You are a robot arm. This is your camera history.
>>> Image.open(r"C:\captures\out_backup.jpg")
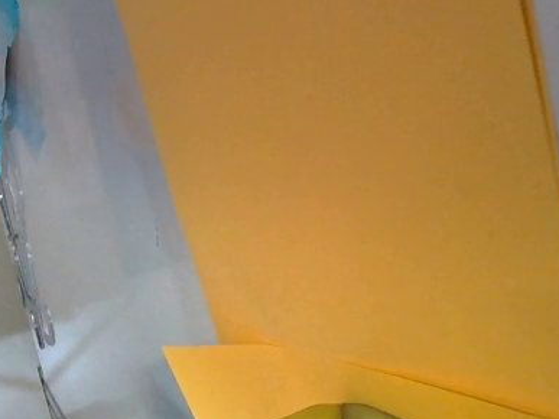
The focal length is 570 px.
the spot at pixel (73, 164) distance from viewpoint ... 9.9 in.
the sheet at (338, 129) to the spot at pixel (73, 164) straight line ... 7.7 in.
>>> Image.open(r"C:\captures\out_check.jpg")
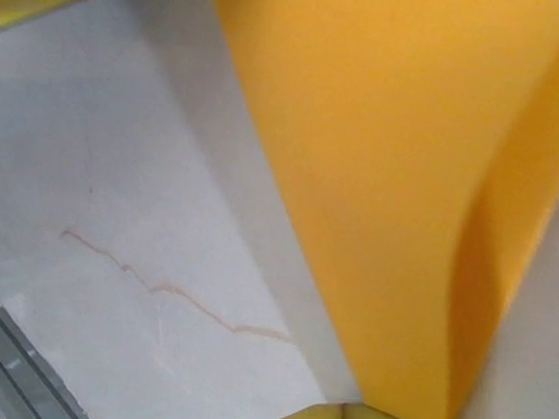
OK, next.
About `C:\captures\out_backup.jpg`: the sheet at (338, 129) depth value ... 3.2 in.
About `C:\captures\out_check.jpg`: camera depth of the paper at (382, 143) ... 3.0 in.
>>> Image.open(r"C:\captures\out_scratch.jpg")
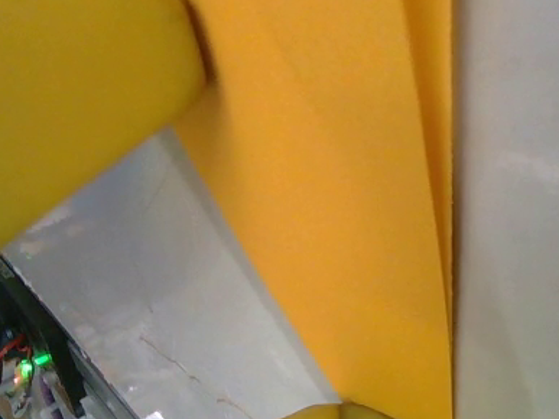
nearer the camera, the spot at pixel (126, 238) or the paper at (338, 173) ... The paper at (338, 173).
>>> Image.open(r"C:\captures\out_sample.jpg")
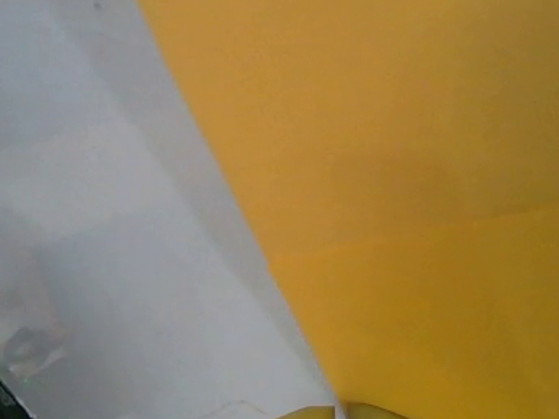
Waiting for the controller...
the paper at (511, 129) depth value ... 2.1 in.
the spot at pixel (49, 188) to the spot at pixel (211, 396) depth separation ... 1.3 in.
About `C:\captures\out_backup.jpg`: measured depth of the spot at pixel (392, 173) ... 2.9 in.
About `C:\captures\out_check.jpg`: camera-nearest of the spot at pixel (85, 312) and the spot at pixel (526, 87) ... The spot at pixel (526, 87).
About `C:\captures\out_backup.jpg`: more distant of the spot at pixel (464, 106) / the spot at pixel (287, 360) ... The spot at pixel (287, 360).
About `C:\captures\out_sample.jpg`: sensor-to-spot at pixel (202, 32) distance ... 3.4 in.
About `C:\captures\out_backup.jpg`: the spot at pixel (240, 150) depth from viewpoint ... 4.2 in.
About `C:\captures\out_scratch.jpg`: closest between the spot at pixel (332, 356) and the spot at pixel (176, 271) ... The spot at pixel (332, 356).
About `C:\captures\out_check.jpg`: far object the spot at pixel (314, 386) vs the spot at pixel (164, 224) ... The spot at pixel (164, 224).
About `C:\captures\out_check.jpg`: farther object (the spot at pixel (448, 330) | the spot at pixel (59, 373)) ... The spot at pixel (59, 373).
